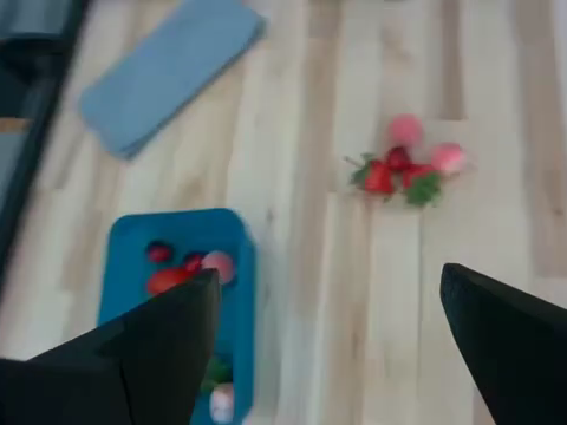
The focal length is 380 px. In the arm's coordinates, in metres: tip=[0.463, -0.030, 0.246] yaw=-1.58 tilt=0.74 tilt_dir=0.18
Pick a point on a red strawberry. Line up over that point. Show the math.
Red strawberry: at (398, 157)
Where the gripper would land: (353, 339)
Error right in the picture ≈ 0.053 m
Error up in the picture ≈ 0.161 m
Picture right, in the arm's axes = (cos(yaw), sin(yaw)) = (cos(-1.58), sin(-1.58)) = (-0.009, -1.000)
Picture up, in the arm's axes = (-sin(yaw), cos(yaw)) = (1.000, -0.009)
Move = error right * picture right + error up * picture up = 0.053 * (-0.009, -1.000) + 0.161 * (1.000, -0.009) = (0.161, -0.054) m
Target = tip + move = (0.463, -0.030) + (0.161, -0.054) = (0.624, -0.084) m
Distance to move = sqrt(0.161^2 + (-0.054)^2) = 0.170 m
Lined up to begin with (within 0.02 m)? 0.170 >= 0.02, so no
